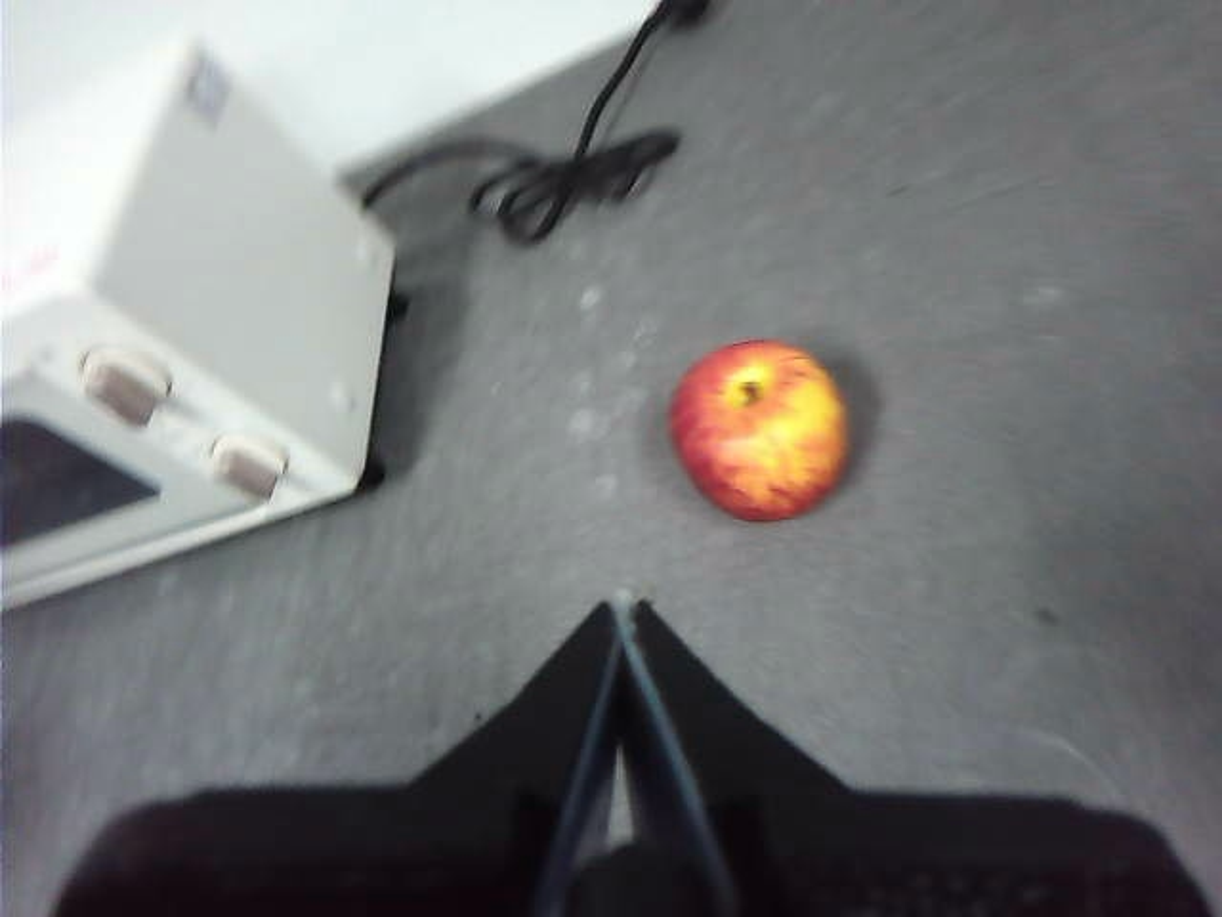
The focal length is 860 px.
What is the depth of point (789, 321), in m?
0.453
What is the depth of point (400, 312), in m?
0.609
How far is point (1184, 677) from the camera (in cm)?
29.5
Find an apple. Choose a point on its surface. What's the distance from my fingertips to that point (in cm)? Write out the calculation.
Where the fingertips would meet: at (625, 621), depth ~ 13.4 cm
Apple: at (758, 426), depth ~ 35.2 cm
Ahead = object depth - fingertip depth = 35.2 - 13.4 = 21.8 cm
Right of the fingertips ~ 5.5 cm
Down from the fingertips ~ -3.8 cm
Distance = sqrt(ahead**2 + right**2 + down**2) = sqrt(21.8**2 + 5.5**2 + (-3.8)**2) = 22.8 cm
